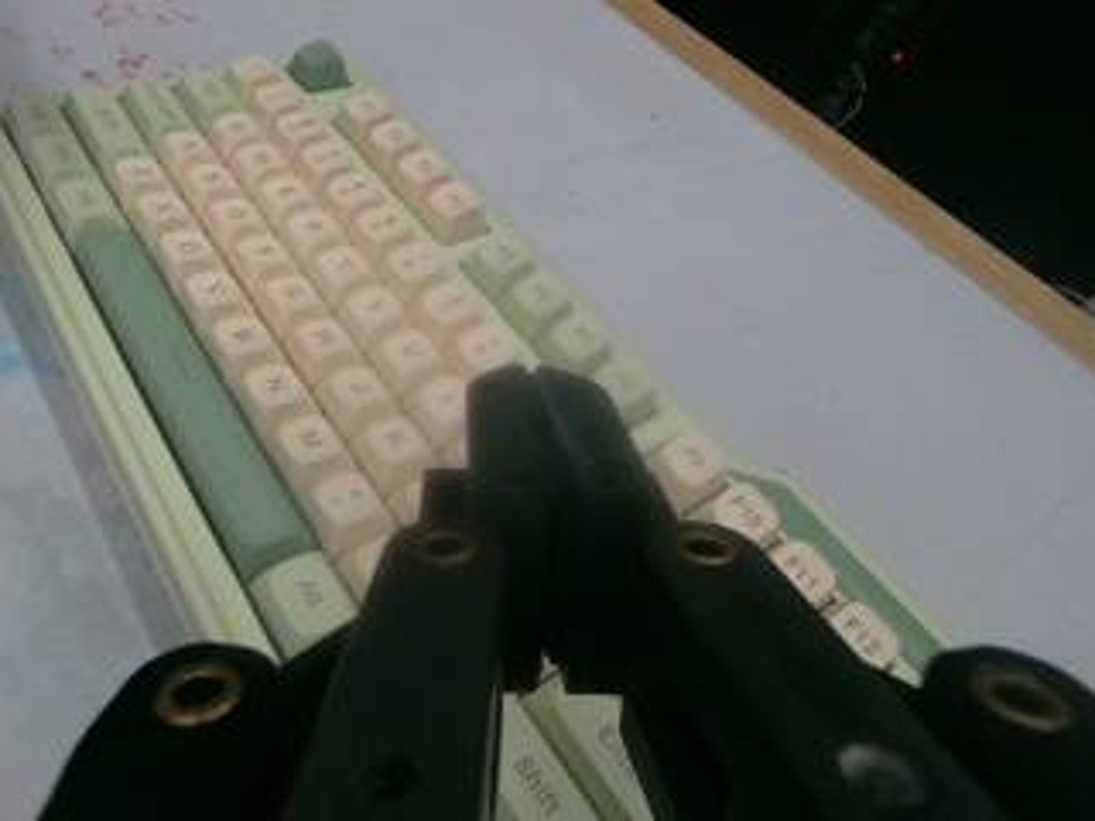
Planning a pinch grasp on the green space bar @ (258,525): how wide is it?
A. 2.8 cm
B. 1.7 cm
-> B.
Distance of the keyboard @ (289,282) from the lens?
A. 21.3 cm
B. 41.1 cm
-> A.
